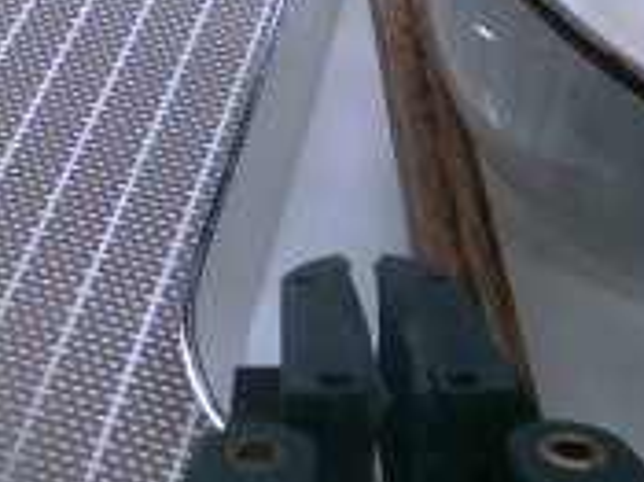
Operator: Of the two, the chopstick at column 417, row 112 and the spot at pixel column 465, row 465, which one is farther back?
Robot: chopstick at column 417, row 112
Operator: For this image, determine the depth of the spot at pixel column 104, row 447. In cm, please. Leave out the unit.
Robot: 12.4
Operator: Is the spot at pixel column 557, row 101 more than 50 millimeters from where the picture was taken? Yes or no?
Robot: yes
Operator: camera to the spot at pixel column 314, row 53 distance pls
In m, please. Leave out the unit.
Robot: 0.163
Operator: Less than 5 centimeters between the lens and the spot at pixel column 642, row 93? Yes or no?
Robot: no
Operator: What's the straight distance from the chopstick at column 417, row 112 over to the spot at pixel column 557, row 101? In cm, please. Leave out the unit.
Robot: 5.1
